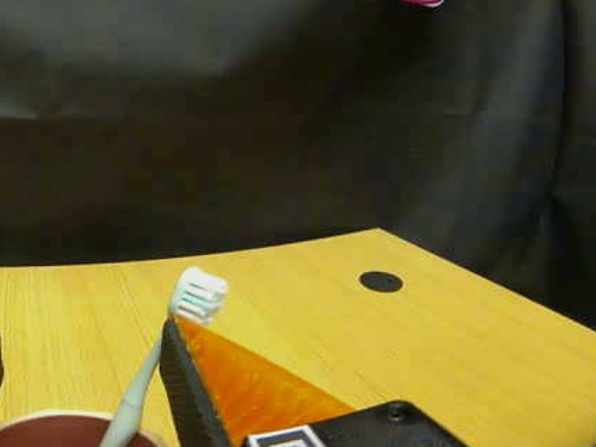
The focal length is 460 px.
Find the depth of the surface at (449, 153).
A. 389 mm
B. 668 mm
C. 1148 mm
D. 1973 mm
B.
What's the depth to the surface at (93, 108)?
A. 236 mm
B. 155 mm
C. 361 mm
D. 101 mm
C.
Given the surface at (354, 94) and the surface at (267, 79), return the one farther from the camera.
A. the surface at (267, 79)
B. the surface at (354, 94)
B.
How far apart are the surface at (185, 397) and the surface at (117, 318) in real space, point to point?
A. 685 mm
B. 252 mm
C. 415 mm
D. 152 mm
B.
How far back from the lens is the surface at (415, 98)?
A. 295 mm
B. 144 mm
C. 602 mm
C.
